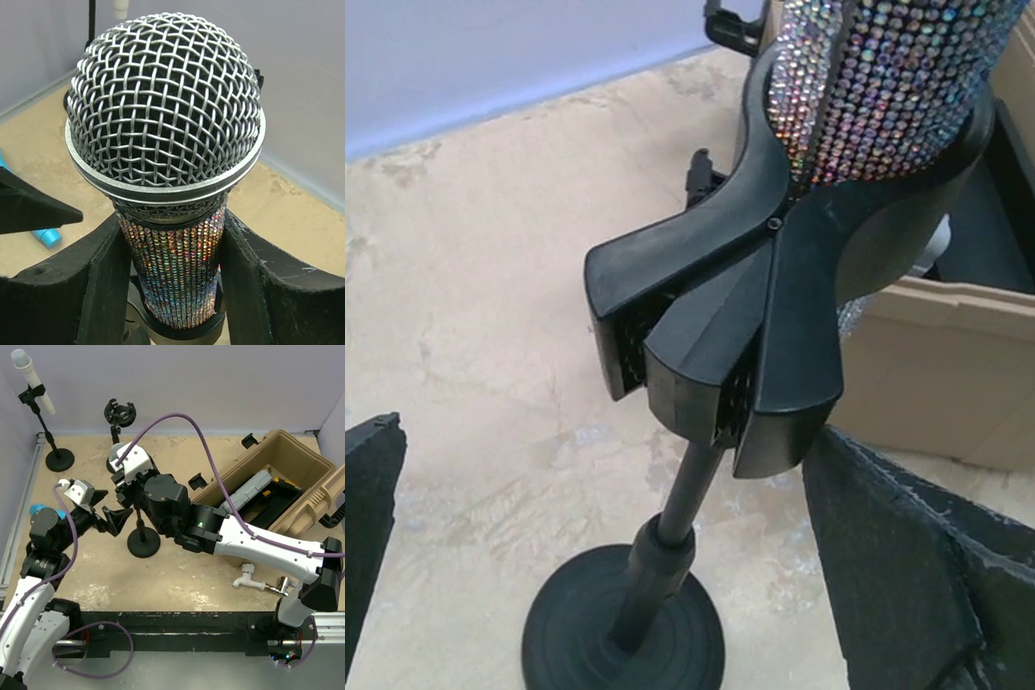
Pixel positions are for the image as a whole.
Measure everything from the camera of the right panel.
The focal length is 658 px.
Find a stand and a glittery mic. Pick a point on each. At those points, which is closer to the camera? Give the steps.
Stand: pixel (623, 637), depth ≈ 33.0 cm
Glittery mic: pixel (883, 64), depth ≈ 10.8 cm
Compare the depths: 10.8 < 33.0
Answer: glittery mic
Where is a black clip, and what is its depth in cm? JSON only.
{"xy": [745, 308], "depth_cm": 11.2}
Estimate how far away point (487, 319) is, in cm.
49.8
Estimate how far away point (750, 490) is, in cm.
43.1
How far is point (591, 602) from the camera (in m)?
0.358
